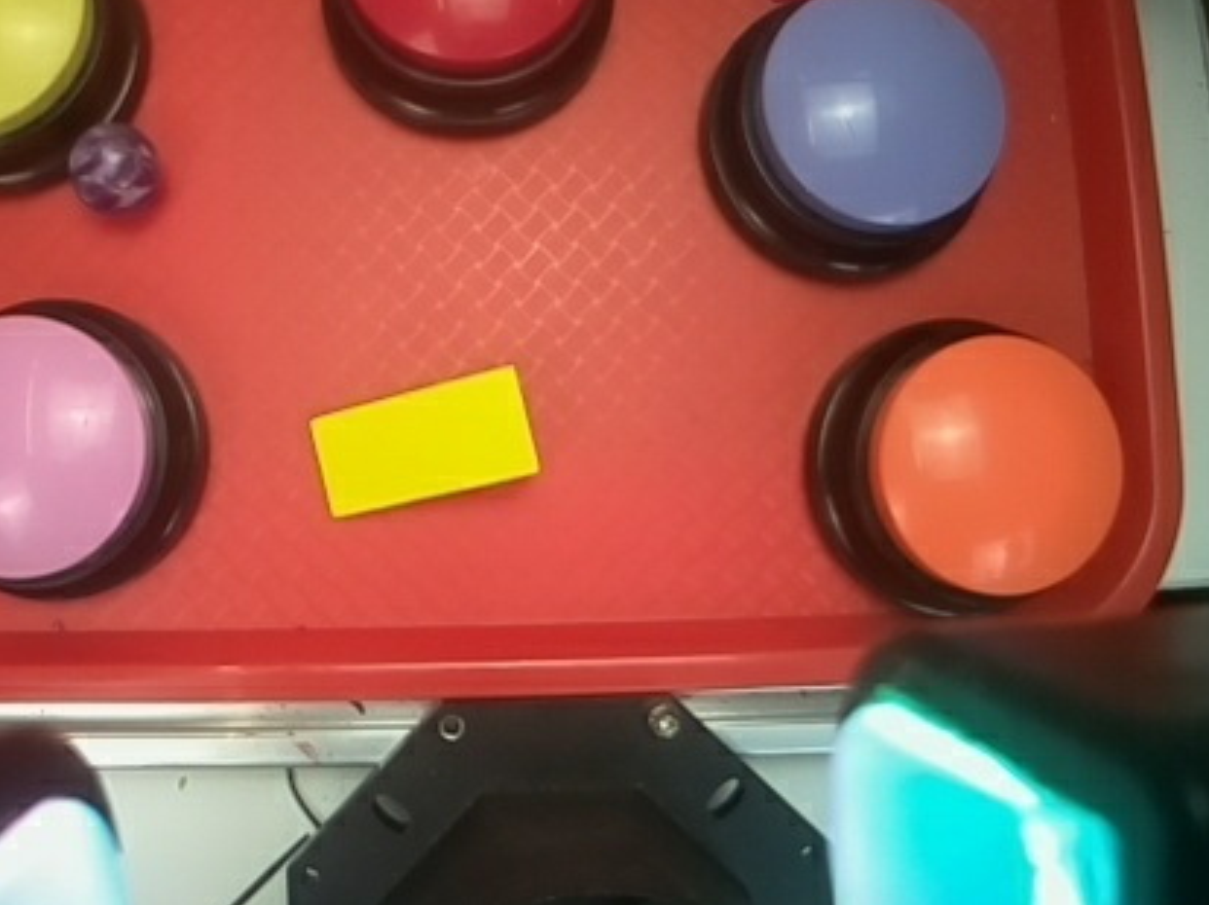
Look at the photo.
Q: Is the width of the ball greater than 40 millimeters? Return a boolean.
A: False
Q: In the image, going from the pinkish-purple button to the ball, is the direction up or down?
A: up
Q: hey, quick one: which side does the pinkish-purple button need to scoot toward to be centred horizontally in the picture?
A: right
